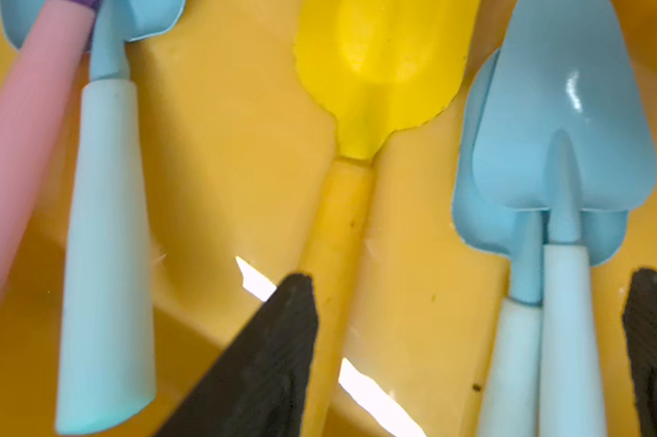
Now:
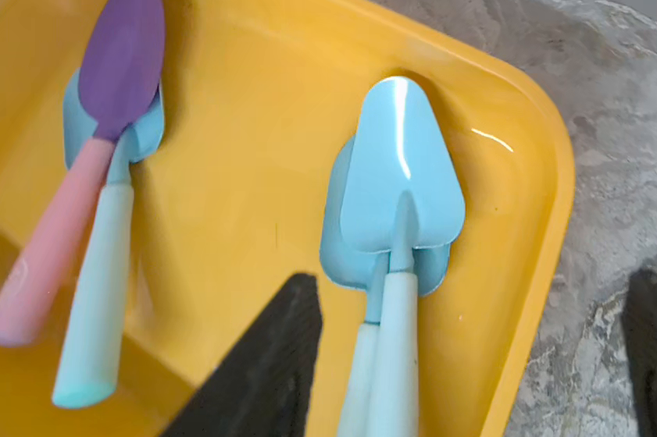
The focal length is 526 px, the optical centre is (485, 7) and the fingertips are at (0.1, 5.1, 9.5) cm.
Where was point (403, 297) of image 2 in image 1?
[580, 277]
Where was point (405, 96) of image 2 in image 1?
[584, 3]
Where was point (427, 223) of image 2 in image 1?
[597, 179]
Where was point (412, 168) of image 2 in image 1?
[588, 104]
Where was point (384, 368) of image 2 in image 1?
[565, 366]
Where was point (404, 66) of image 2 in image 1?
out of view
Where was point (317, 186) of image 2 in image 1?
[429, 103]
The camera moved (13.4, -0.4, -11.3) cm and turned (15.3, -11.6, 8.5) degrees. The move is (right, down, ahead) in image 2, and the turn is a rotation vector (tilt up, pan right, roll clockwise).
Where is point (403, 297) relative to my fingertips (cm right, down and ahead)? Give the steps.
In image 1: (580, 277)
Lens distortion: small
With the camera's turn undone = (580, 277) rotated by (-15.3, 11.6, -8.5) degrees = (794, 488)
Disparity in x = 794 - 403 = 391 px
Pixels from centre = 794 - 485 = 309 px
Depth = (focal length × move right - pixels from centre × move ahead) / disparity = (526 × 13.4 - 309 × (-11.3)) / 391 = (7048.4 - (-3491.7)) / 391 = 10540.1 / 391 = 27.0 cm
Right of the camera ≈ -4.2 cm
Down from the camera ≈ 14.0 cm
From the fingertips = (right, down, depth) - fingertips = (-4.2, 14.0, 27.0) - (0.1, 5.1, 9.5) = (-4.3, 8.9, 17.5) cm
If I closed now, would that point be between the fingertips? no
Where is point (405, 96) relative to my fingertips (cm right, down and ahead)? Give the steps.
In image 1: (584, 3)
Lens distortion: small
With the camera's turn undone = (584, 3) rotated by (-15.3, 11.6, -8.5) degrees = (715, 126)
Disparity in x = 715 - 405 = 310 px
Pixels from centre = 715 - 485 = 230 px
Depth = (focal length × move right - pixels from centre × move ahead) / disparity = (526 × 13.4 - 230 × (-11.3)) / 310 = (7048.4 - (-2599)) / 310 = 9647.4 / 310 = 31.1 cm
Right of the camera ≈ -4.8 cm
Down from the camera ≈ 4.9 cm
From the fingertips = (right, down, depth) - fingertips = (-4.8, 4.9, 31.1) - (0.1, 5.1, 9.5) = (-4.9, -0.2, 21.6) cm
If I closed now, would that point be between the fingertips? no
